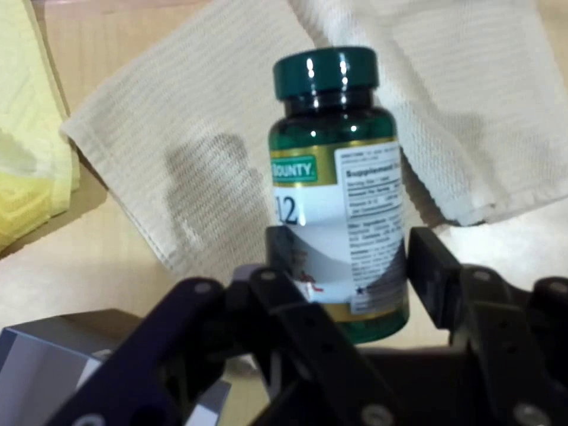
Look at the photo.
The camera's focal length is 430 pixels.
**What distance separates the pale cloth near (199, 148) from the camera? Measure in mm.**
about 290mm

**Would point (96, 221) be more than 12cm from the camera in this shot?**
yes

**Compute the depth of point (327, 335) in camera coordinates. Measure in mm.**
about 93mm

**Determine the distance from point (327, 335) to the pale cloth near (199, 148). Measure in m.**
about 0.219m

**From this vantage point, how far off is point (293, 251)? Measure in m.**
about 0.157m

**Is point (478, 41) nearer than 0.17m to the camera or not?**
no

